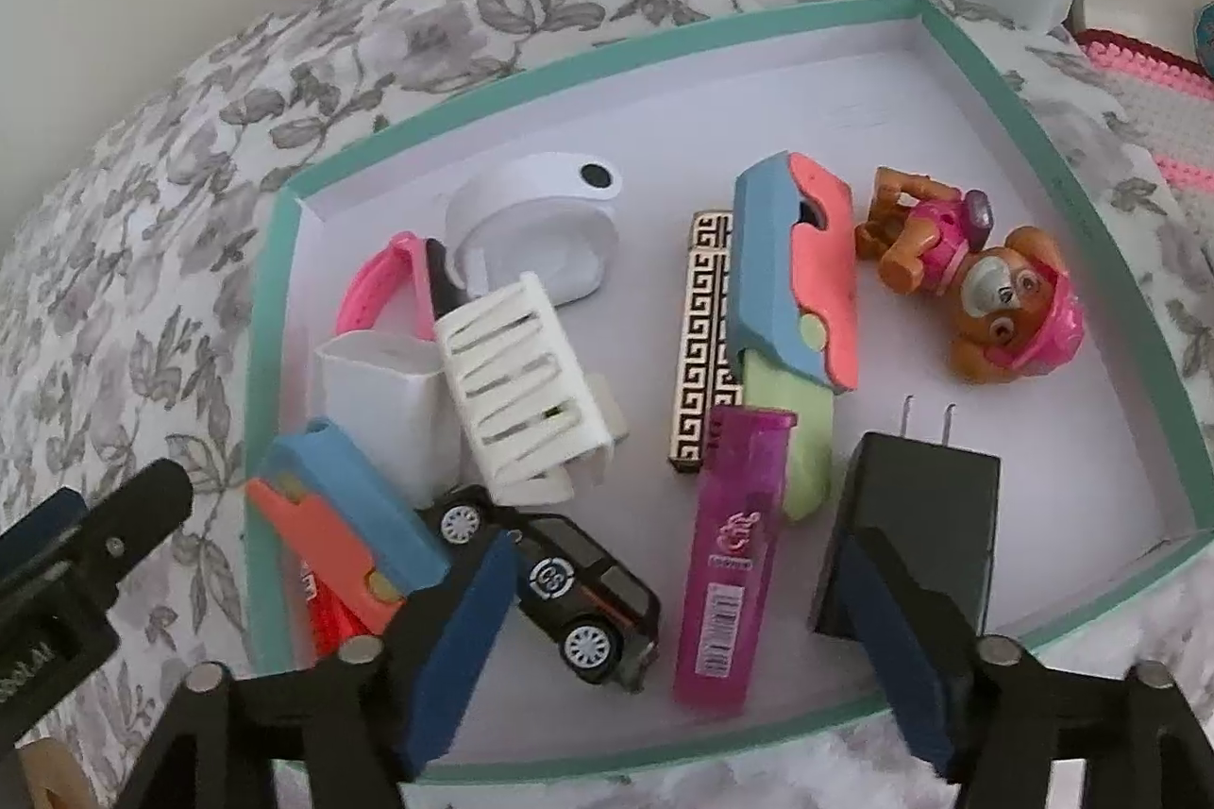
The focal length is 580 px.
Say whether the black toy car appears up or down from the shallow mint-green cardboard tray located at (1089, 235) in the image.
down
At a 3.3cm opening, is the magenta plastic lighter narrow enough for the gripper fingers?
Yep.
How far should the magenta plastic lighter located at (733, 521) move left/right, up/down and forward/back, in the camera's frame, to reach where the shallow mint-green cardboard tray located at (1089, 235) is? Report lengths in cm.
right 12.3 / up 8.0 / forward 2.2
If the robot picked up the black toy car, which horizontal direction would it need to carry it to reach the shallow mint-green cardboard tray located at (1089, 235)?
right
